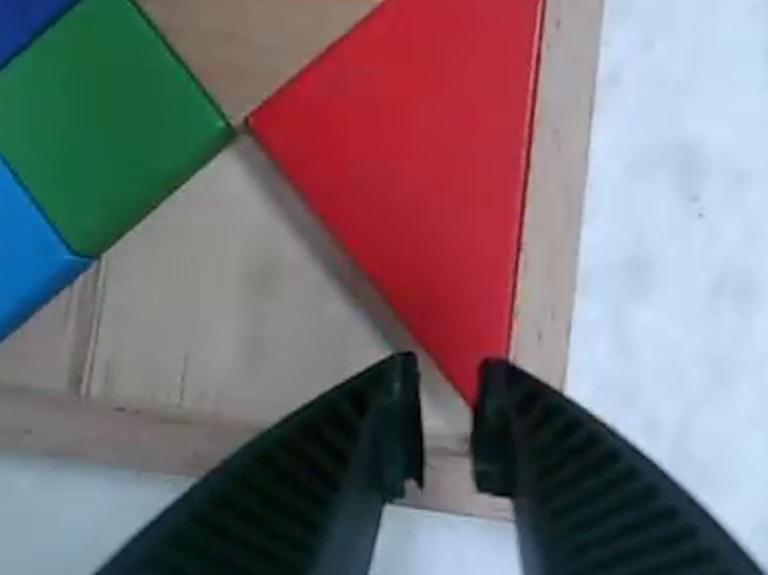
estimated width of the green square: 0.04 m
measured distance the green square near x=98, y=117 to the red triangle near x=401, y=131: 0.05 m
